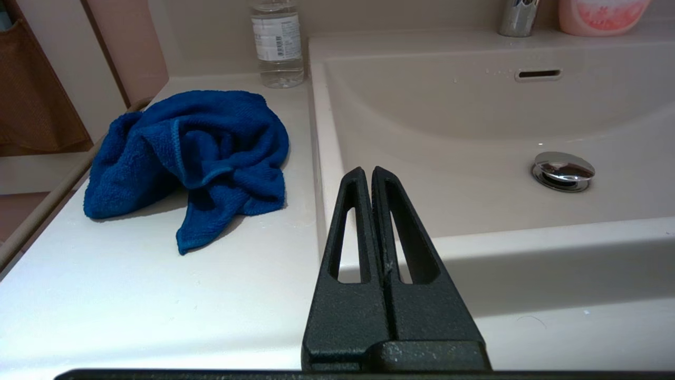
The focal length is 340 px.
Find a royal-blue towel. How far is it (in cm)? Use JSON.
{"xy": [187, 158], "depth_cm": 24.3}
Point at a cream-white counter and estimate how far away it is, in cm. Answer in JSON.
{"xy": [132, 295], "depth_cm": 21.1}
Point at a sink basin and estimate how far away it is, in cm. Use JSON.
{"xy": [453, 122], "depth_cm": 47.3}
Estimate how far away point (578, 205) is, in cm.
38.9
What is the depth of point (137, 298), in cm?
21.0
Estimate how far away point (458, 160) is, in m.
0.451
